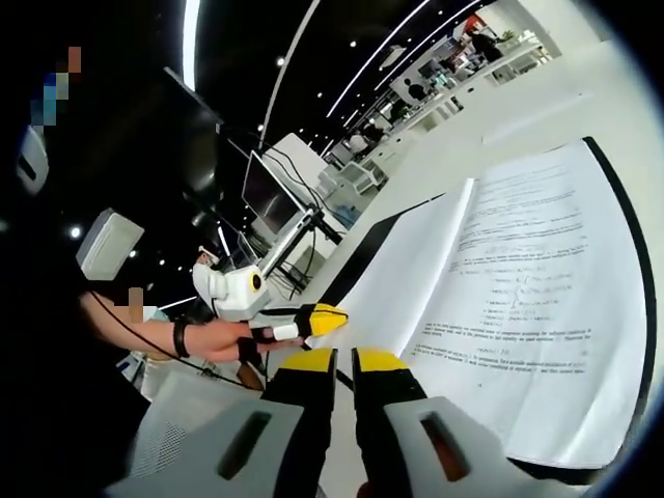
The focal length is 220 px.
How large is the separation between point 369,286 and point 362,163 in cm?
336.7

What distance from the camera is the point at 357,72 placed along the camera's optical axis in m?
3.79

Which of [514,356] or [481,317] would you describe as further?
[481,317]

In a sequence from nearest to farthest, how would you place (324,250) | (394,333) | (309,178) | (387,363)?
(387,363)
(394,333)
(324,250)
(309,178)

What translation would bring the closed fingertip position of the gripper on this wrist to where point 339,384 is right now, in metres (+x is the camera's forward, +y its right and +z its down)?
(0.076, -0.005, 0.076)

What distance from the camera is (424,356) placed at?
0.14 metres

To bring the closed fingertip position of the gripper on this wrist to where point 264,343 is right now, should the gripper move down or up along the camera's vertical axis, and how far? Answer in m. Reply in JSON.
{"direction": "down", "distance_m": 0.064}

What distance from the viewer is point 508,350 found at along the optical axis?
0.09 m

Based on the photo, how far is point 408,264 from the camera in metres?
0.27

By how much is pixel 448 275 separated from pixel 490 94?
0.90 m

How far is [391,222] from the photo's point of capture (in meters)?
0.44

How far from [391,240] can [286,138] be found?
5.03m

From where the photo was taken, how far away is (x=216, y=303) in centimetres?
26.6

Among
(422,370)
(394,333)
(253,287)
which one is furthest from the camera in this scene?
(253,287)

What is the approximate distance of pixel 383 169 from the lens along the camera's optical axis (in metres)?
2.90

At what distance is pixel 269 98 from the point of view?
9.550 ft

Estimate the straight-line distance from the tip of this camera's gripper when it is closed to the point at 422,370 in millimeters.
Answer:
62

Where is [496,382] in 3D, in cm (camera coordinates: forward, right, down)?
(8.5, 8.9, 7.4)

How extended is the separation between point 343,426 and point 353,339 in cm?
10.8

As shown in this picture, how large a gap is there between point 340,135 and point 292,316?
18.777ft

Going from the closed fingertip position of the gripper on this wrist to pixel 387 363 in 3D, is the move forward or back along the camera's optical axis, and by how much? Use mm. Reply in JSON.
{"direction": "back", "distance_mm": 40}

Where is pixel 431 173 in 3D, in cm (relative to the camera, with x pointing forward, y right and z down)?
(46.4, 21.4, -19.0)

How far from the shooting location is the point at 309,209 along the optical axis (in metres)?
0.60

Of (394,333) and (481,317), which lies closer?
(481,317)

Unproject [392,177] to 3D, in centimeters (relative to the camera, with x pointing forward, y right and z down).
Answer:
(76.2, 19.2, -28.1)

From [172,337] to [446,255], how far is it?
0.39 metres

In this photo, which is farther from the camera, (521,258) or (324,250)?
(324,250)
